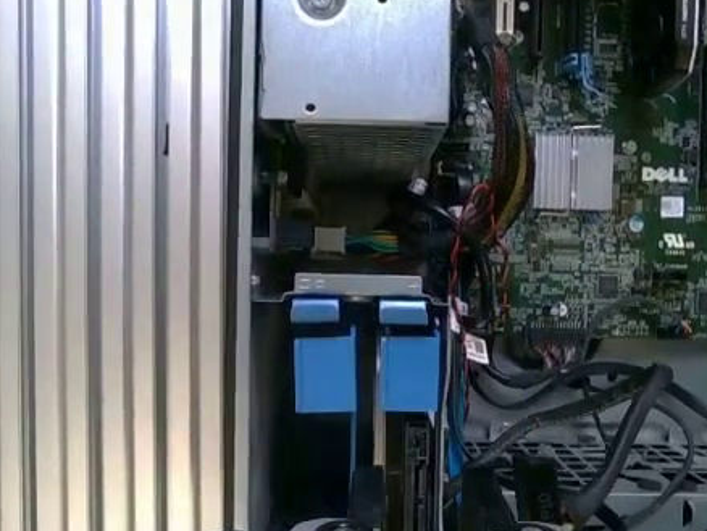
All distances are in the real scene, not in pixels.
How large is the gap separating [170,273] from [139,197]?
4.7 cm

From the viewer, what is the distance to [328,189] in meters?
0.355

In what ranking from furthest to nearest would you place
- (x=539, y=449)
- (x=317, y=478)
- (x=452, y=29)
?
(x=539, y=449), (x=317, y=478), (x=452, y=29)

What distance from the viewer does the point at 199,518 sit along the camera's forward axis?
0.362 meters

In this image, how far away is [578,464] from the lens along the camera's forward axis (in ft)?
1.064

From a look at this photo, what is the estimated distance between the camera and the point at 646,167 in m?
0.357

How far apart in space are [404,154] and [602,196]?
146mm

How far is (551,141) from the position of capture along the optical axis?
35.1 centimetres

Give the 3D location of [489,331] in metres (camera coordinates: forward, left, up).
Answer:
(0.344, -0.074, -0.036)

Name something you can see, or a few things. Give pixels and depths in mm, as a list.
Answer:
- green circuit board (631, 241): 356 mm
- disk (414, 504): 227 mm

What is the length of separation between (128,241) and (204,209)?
4.7 centimetres

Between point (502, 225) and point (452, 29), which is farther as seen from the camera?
point (502, 225)

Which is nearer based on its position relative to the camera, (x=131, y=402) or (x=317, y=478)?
(x=317, y=478)

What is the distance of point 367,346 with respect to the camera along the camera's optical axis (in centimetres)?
23.1

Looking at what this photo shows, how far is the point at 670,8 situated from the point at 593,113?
0.072 meters

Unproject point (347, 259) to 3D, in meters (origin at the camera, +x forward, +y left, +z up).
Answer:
(0.284, 0.002, 0.003)

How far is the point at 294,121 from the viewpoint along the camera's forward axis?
0.214 m

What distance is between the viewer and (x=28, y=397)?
366 millimetres
